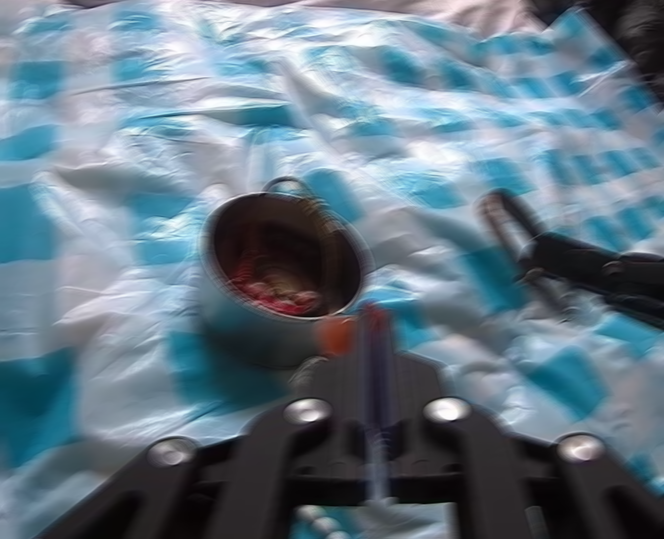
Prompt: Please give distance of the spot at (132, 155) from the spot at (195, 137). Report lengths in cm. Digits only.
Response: 6.1

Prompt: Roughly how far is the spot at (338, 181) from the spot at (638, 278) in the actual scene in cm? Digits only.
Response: 24.3

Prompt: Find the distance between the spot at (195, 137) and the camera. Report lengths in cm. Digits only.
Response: 32.8

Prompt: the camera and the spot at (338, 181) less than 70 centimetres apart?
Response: yep

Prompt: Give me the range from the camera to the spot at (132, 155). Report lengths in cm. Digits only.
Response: 28.6

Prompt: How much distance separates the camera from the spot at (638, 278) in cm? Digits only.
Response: 15.2

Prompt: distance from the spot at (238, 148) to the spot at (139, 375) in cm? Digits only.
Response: 21.4

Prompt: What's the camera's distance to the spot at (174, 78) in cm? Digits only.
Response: 37.7

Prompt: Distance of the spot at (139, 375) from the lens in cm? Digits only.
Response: 20.4

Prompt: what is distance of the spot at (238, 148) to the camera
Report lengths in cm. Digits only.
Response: 35.0

